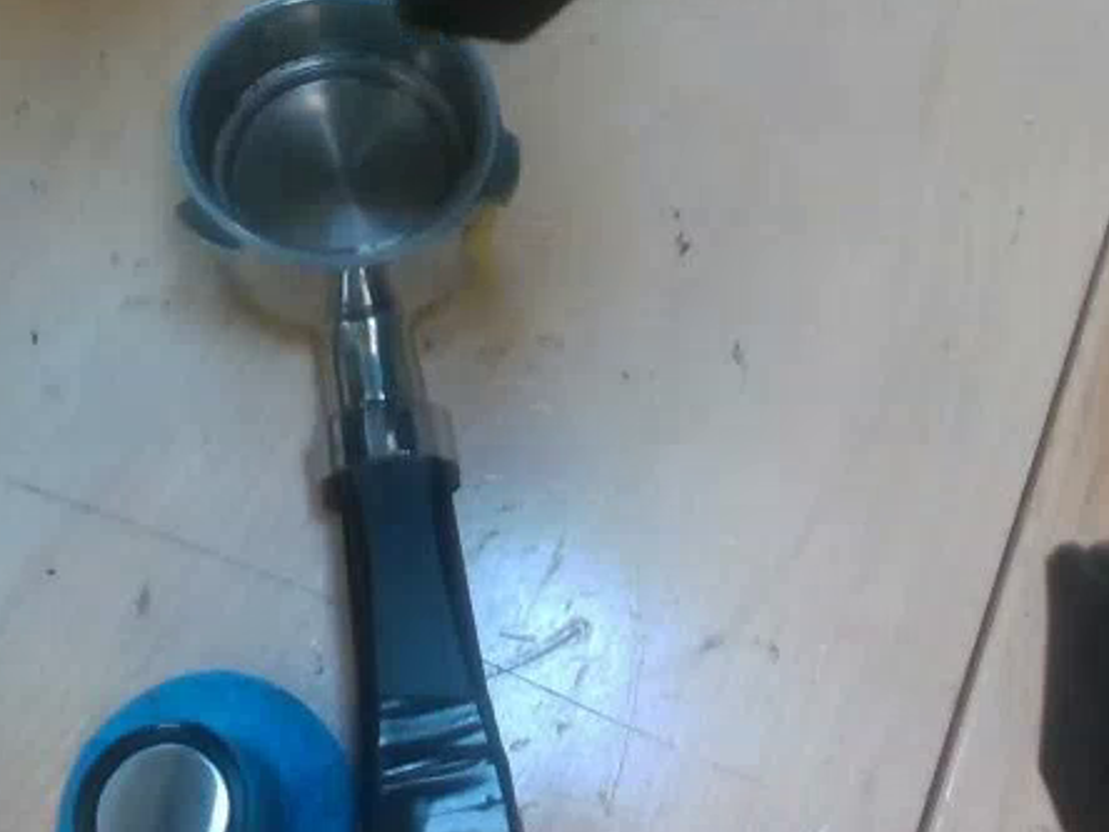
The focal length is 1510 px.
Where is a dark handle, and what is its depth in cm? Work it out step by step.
Location: (435, 773)
Opposite edges: (357, 673), (481, 662)
Apparent size = sqrt((481 - 357)^2 + (673 - 662)^2) = 124 px
True size ≈ 2.1 cm
Distance = focal length * true size / apparent size = 1510 * 2.1 / 124 = 25.6 cm
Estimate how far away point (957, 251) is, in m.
0.32
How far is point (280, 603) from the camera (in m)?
0.28
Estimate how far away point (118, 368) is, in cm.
29.7
